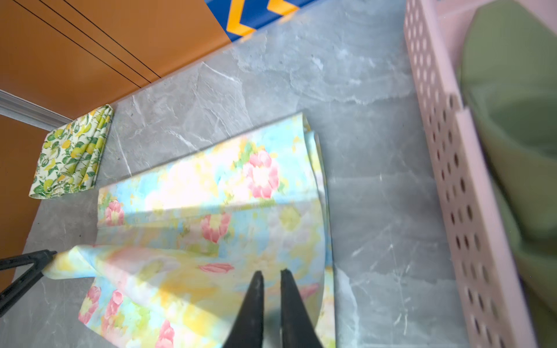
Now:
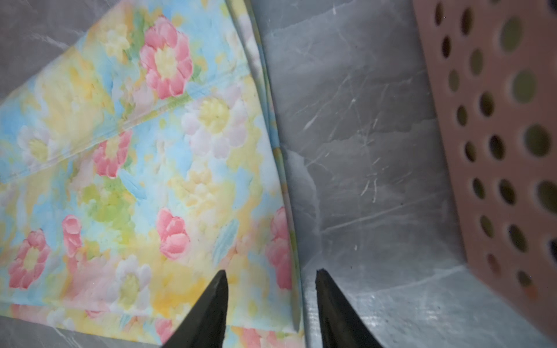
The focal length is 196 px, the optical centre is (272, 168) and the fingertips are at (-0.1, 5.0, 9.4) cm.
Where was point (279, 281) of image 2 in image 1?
out of view
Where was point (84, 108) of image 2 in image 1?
[197, 188]
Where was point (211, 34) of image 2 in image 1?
[294, 168]
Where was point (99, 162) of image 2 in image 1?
[205, 229]
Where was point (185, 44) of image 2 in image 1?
[276, 168]
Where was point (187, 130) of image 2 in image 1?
[270, 223]
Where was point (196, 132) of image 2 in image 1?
[276, 226]
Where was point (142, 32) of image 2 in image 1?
[248, 154]
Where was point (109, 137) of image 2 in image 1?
[212, 212]
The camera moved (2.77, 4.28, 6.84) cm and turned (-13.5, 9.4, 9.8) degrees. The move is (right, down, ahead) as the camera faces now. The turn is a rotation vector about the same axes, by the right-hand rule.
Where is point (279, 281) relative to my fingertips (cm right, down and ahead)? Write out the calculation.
In image 1: out of view, so can't triangulate
Depth ≈ 11.0 cm
Right of the camera ≈ 0.4 cm
Down from the camera ≈ 6.0 cm
From the fingertips = (right, down, depth) − fingertips = (0.4, 6.0, 11.0) − (-0.1, 5.0, 9.4) = (0.5, 1.0, 1.6) cm
Between the fingers? maybe
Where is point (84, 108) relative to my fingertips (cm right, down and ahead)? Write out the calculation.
In image 1: (197, 188)
Lens distortion: small
Without the rotation = (197, 188) rotated by (13.5, -9.4, -9.8) degrees = (159, 158)
Disparity in x = 159 − 84 = 75 px
Pixels from centre = 159 − 272 = -113 px
Depth = (focal length × move right − pixels from centre × move ahead) / disparity = (196 × 2.77 − (-113) × 6.84) / 75 = (542.92 − (-772.92)) / 75 = 1315.84 / 75 = 17.5 cm
Right of the camera ≈ -16.8 cm
Down from the camera ≈ -5.1 cm
From the fingertips = (right, down, depth) − fingertips = (-16.8, -5.1, 17.5) − (-0.1, 5.0, 9.4) = (-16.7, -10.1, 8.1) cm
Between the fingers? no
